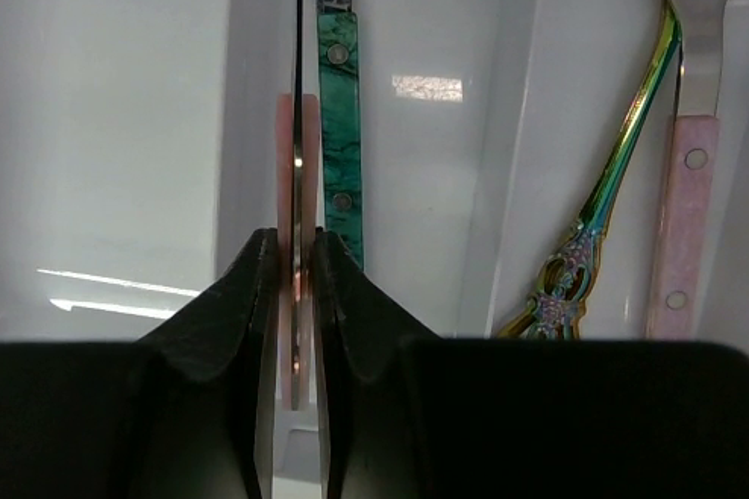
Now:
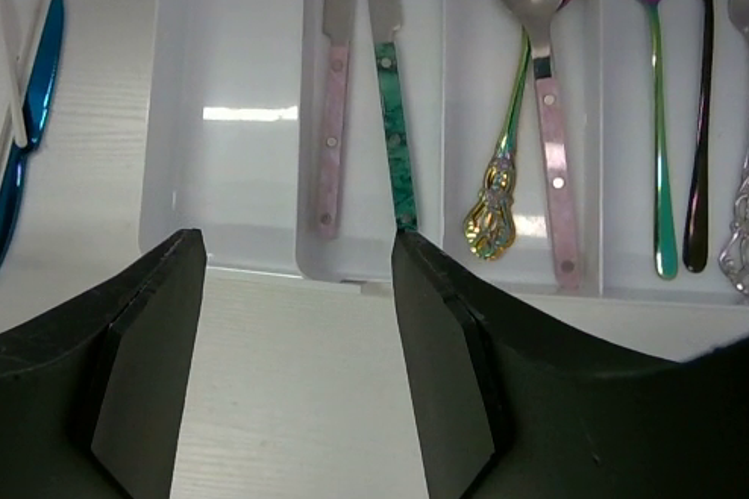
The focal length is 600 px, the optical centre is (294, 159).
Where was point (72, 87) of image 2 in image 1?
out of view
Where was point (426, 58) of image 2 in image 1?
[465, 45]
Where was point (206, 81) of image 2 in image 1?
[27, 48]
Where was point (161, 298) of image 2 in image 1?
on the gripper
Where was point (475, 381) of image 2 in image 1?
on the gripper
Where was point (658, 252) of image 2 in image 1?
out of view
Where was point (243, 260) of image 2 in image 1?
hidden
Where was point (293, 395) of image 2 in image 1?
out of view
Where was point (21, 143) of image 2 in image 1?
out of view
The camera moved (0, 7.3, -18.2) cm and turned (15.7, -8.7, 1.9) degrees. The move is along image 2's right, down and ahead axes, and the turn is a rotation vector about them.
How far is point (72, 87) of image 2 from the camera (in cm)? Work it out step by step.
In image 1: out of view, so can't triangulate
Depth by eye ≈ 41.6 cm
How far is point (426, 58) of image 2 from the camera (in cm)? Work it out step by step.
In image 1: (465, 45)
Lens distortion: small
With the camera's turn undone = (465, 45) rotated by (-15.7, 8.7, -1.9) degrees = (564, 202)
Shift in y = 202 − 58 = 144 px
Pixels from centre = 202 − 159 = 43 px
Depth = (focal length × move down − pixels from centre × move ahead) / shift = (600 × 7.3 − 43 × (-18.2)) / 144 = (4380 − (-782.6)) / 144 = 5162.6 / 144 = 35.9 cm
